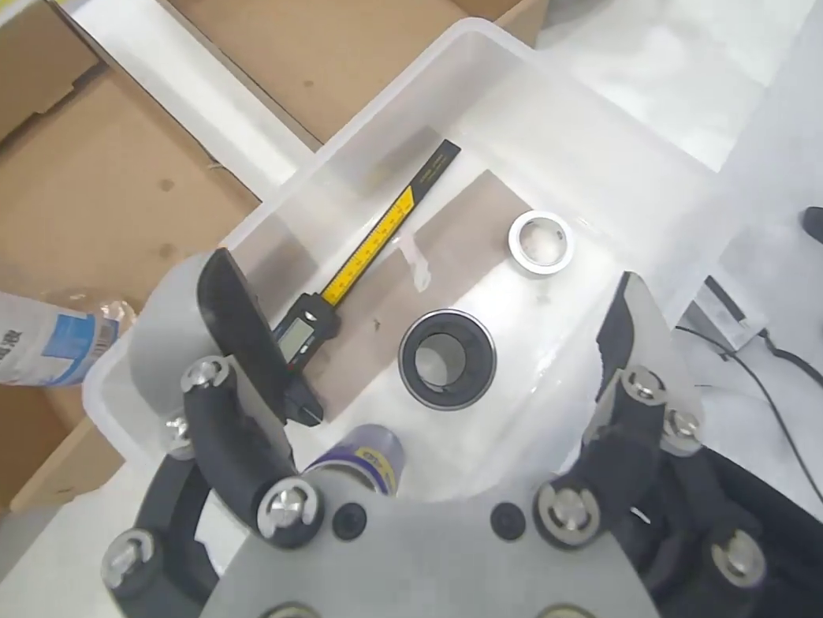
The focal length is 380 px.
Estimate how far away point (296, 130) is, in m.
0.285
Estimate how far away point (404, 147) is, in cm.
29.6
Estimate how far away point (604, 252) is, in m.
0.288
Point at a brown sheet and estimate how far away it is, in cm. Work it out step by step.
Pixel: (451, 230)
Edge pixels: (311, 383), (514, 192)
Size in the image = √((514 − 311)² + (383 − 192)²) = 279 px
Real size ≈ 20.7 cm
Distance = focal length × real size / size in the image = 380 × 20.7 / 279 = 28.2 cm
